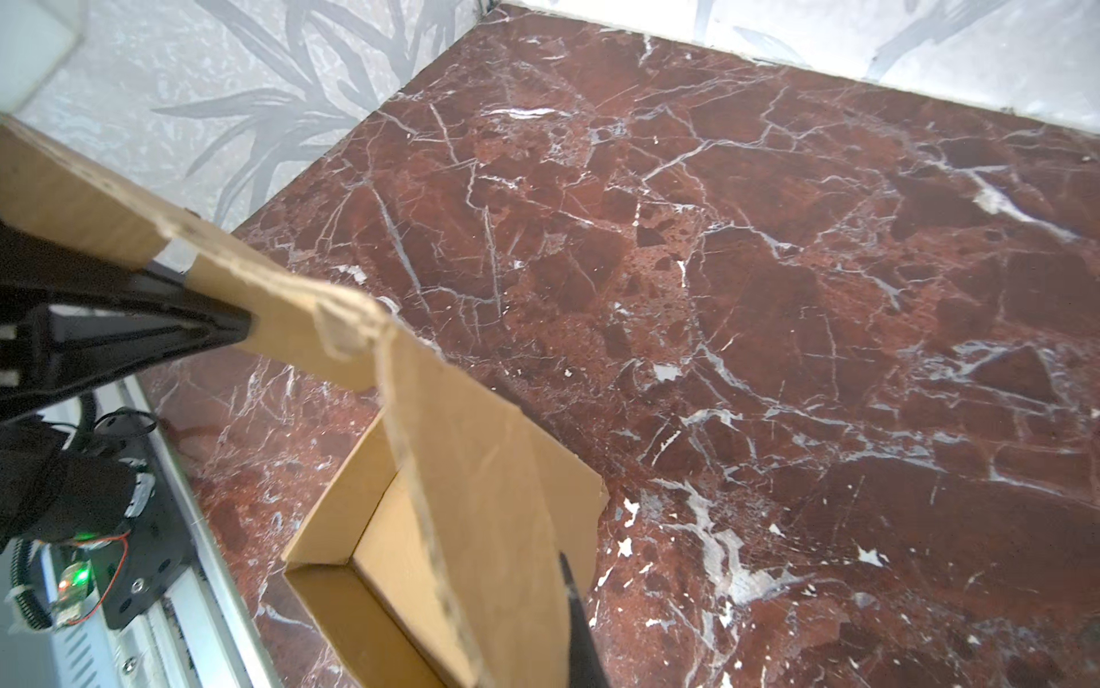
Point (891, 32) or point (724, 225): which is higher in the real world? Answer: Point (891, 32)
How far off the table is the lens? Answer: 11.6in
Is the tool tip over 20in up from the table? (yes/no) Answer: No
